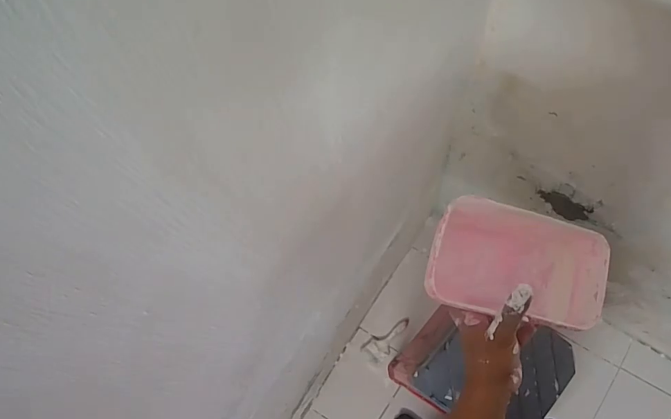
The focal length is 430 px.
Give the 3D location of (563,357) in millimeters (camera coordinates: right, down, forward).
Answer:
(452, 313, 750)

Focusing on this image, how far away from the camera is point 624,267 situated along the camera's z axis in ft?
2.698

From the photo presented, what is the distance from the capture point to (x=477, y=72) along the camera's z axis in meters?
0.637

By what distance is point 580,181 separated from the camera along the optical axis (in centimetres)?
68.0

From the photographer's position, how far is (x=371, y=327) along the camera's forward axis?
1.249m

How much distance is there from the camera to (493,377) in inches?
14.06

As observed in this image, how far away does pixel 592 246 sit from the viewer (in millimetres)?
404

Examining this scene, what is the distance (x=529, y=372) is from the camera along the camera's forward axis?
74.7cm

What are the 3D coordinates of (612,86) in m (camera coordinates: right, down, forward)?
(0.357, -0.169, 0.462)

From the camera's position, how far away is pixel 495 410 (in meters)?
0.358

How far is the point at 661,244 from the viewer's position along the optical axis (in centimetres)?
64.4
